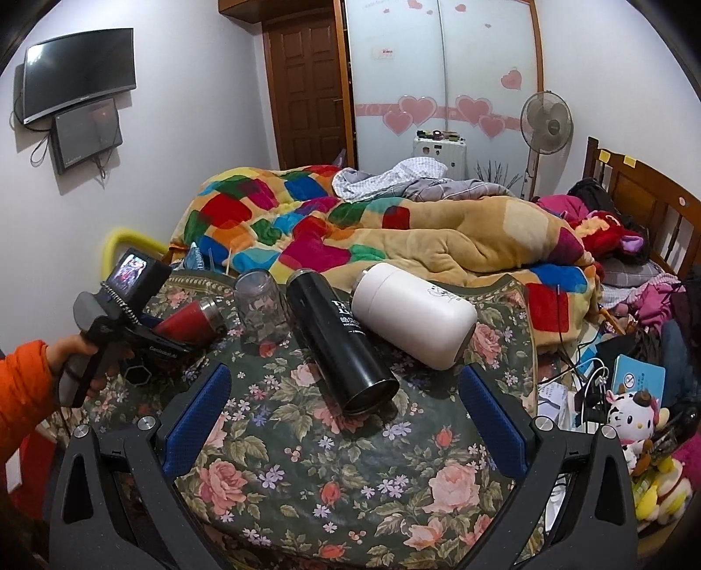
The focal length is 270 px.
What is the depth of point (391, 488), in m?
0.201
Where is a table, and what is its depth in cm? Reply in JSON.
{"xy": [351, 491], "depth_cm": 20.3}
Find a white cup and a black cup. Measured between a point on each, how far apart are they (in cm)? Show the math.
White cup: pixel (416, 314), depth ≈ 27.0 cm
Black cup: pixel (342, 347), depth ≈ 26.5 cm
Gap across the image ≈ 8.3 cm
Depth gap = 27.0 − 26.5 = 0.5 cm
Total distance = √(gap across the image² + depth gap²) = √(8.3² + 0.5²) = 8.3 cm
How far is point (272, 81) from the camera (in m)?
2.130
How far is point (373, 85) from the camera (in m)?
1.599
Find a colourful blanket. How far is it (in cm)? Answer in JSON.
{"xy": [394, 233], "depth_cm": 68.8}
